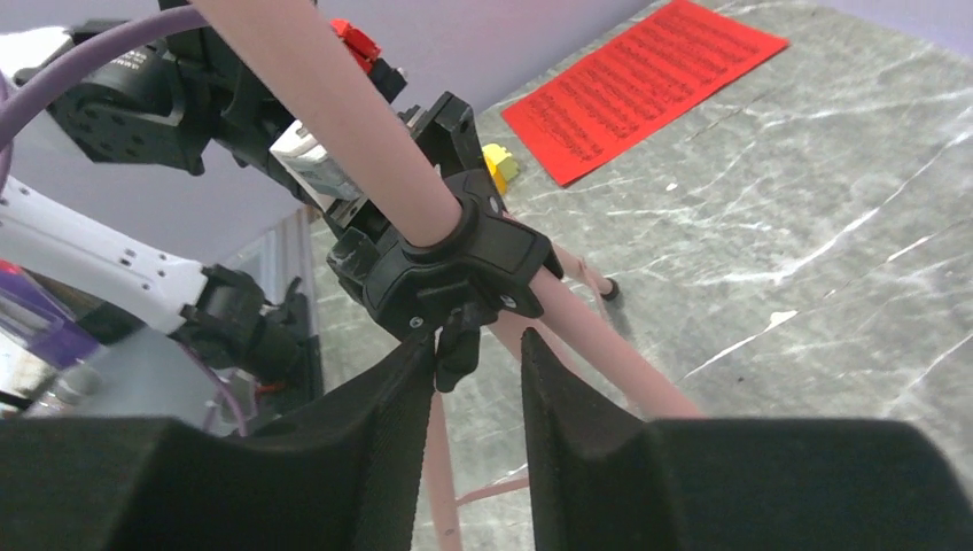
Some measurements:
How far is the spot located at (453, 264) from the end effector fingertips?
Distance is 0.9 in.
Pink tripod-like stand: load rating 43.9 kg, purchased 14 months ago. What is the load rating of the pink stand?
The pink stand has a load rating of 43.9 kg.
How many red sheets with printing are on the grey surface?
Just one
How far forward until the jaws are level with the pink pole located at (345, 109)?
1.2 in ahead.
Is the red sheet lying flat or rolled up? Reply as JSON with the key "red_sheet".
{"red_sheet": "lying flat"}
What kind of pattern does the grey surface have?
White marble-like veins
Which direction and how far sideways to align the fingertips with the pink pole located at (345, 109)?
I'd say 1.3 in to the left.
